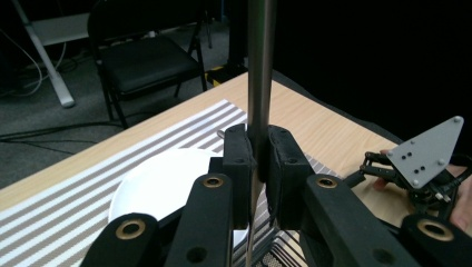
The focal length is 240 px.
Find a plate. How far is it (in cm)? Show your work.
Pixel: (155, 187)
Edge pixels: (108, 216), (214, 153)
Apparent span = sqrt((214 - 108)^2 + (216 - 153)^2) = 123 px
Actual span: about 17.8 cm
Depth = focal length * actual span / apparent span = 240 * 17.8 / 123 = 34.7 cm
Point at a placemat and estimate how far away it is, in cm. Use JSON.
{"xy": [51, 227], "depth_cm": 32.4}
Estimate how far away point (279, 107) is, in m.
0.538
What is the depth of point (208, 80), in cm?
172.2
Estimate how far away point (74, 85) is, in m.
1.655
